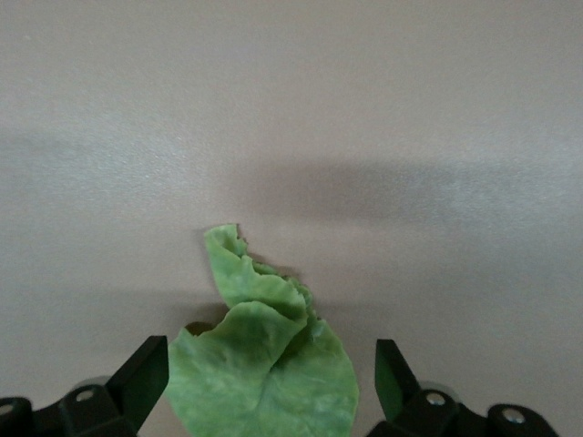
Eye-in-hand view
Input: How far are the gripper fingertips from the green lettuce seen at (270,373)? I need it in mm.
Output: About 31 millimetres.
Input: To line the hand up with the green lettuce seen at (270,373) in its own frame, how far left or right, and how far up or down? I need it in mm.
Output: 3 millimetres left, 21 millimetres down.
